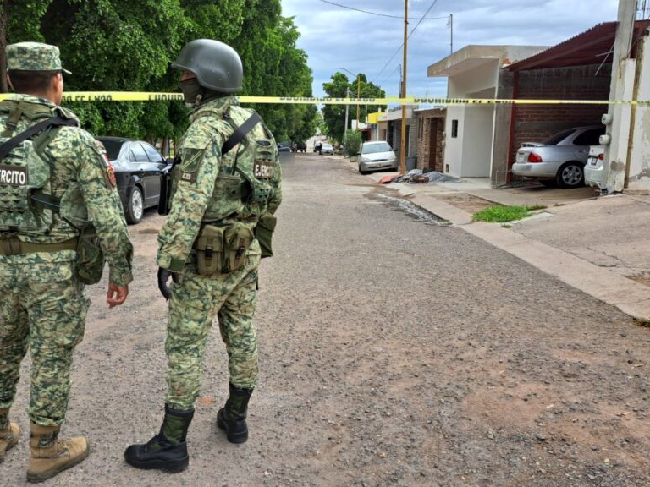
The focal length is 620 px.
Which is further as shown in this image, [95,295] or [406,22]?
[406,22]

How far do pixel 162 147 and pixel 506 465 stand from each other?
20.5m

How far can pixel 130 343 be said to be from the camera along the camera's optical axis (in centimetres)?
422

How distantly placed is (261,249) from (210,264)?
0.36m

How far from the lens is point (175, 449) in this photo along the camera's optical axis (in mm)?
2716

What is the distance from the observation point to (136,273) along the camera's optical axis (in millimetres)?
6384

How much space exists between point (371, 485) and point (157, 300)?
3213 millimetres

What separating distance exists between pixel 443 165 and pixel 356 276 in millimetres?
16468

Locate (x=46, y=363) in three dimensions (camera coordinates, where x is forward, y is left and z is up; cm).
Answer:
(254, 116, -50)

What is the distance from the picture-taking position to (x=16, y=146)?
2.40 metres

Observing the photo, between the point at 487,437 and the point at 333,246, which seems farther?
the point at 333,246

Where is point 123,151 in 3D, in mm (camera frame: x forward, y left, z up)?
(9801, 3237, 1472)

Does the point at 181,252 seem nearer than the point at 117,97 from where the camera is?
Yes

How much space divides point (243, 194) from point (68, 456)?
4.58 ft

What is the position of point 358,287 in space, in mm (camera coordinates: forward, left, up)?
(5897, -318, -424)

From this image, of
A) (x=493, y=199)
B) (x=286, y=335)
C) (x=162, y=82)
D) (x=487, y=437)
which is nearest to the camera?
(x=487, y=437)

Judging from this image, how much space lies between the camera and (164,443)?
2.72 m

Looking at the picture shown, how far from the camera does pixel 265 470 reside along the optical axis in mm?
2744

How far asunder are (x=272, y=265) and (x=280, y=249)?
1.03m

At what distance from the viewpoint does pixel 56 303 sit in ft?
8.16

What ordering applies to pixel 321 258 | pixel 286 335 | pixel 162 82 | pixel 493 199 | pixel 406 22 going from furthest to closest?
pixel 406 22, pixel 162 82, pixel 493 199, pixel 321 258, pixel 286 335

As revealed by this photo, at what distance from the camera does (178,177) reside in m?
2.60

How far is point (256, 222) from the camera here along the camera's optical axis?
2.85 meters
